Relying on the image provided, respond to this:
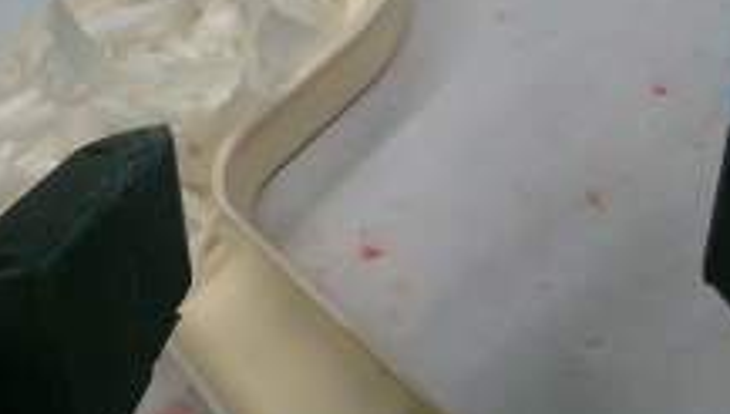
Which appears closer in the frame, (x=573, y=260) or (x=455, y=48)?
(x=573, y=260)

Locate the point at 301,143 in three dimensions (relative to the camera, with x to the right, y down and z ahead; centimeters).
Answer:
(-1.4, -1.4, 16.6)

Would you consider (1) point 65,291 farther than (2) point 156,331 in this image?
No

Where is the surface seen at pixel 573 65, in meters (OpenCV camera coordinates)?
(0.047, -0.031, 0.160)

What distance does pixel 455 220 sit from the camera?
0.149 metres

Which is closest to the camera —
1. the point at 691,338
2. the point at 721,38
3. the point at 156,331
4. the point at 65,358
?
the point at 65,358

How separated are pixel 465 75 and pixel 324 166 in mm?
38

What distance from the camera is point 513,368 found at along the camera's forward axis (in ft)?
0.430

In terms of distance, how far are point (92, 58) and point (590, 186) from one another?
10.9 centimetres

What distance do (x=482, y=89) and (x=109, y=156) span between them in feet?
0.303

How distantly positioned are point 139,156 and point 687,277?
3.81 inches

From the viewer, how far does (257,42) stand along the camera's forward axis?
0.499 feet

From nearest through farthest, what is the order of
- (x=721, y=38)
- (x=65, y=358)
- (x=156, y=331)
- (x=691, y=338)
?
(x=65, y=358) < (x=156, y=331) < (x=691, y=338) < (x=721, y=38)

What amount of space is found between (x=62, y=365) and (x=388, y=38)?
0.114m

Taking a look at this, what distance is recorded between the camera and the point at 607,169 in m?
0.145

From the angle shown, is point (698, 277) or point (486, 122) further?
point (486, 122)

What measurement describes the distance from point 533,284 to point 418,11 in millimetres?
78

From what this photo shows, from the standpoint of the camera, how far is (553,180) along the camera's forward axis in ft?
0.484

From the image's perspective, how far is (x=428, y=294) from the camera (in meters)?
0.143

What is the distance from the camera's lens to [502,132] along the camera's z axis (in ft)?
0.513

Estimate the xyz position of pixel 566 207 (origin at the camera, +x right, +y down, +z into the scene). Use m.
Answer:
(0.041, 0.000, 0.144)

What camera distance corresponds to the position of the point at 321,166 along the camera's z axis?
16.5 cm

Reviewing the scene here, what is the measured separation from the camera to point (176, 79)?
0.156 meters
